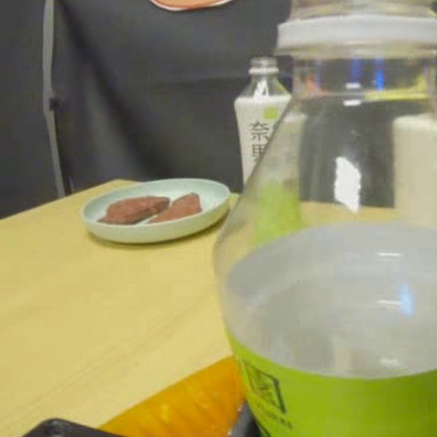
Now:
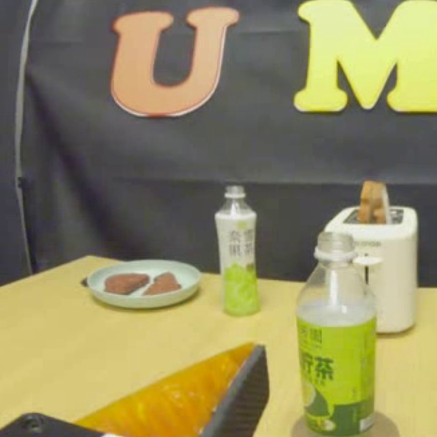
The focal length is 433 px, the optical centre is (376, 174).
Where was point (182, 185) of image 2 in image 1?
[226, 85]
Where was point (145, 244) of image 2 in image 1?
[180, 162]
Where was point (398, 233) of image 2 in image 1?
out of view
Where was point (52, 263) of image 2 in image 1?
[75, 191]
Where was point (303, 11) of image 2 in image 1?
out of view
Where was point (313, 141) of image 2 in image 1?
hidden
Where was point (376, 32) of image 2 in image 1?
out of view
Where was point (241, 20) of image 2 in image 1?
out of view
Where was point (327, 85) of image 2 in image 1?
out of view
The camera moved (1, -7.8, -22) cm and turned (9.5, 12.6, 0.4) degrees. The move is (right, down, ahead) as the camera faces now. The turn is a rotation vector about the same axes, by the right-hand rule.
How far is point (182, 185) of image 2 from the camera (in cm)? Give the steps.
Same point in image 1: (226, 85)
Lens distortion: too large to triangulate
Depth by eye ≈ 86.1 cm
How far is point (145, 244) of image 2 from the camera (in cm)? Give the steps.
Same point in image 1: (180, 162)
Lens distortion: too large to triangulate
Depth by eye ≈ 86.5 cm
